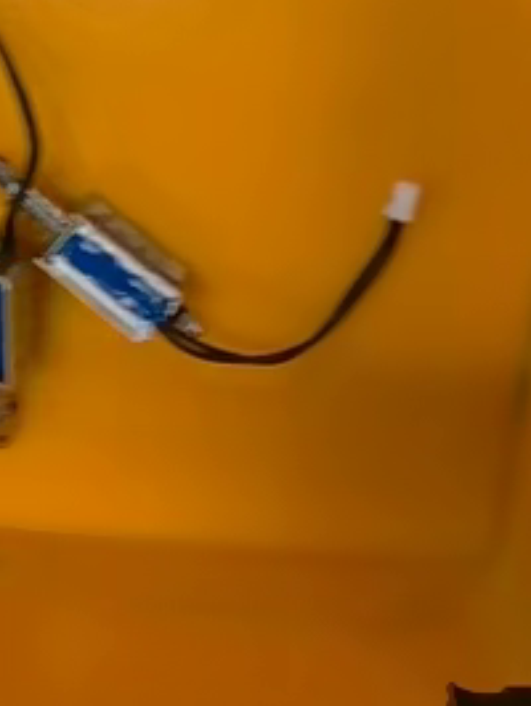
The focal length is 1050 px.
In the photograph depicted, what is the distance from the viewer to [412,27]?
0.215m

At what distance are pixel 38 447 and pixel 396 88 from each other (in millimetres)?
120

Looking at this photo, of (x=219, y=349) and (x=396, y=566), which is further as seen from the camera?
(x=396, y=566)

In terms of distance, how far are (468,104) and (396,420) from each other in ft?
0.253

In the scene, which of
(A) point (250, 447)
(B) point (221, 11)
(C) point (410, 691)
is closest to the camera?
(B) point (221, 11)

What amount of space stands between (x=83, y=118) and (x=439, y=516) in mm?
130

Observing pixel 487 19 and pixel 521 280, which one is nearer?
pixel 487 19

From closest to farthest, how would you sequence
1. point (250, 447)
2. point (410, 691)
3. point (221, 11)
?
point (221, 11) < point (410, 691) < point (250, 447)

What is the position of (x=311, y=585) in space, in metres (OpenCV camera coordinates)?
(0.011, 0.055, 0.261)

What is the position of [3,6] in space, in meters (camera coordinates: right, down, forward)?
(-0.055, -0.073, 0.212)

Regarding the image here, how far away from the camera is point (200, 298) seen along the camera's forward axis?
24.0 cm

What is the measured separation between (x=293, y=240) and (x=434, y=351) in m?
0.043

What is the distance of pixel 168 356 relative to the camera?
24.6 centimetres

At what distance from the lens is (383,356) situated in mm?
247

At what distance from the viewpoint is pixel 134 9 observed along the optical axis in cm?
21.2

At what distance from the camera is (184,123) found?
0.731ft

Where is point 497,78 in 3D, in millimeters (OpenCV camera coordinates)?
(50, -59, 220)

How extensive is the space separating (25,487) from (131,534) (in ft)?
0.095

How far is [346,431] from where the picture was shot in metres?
0.255

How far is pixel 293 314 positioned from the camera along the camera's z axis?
0.242 metres

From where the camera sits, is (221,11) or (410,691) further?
(410,691)

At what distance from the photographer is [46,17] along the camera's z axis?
0.213 meters

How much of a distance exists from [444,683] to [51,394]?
0.109 meters
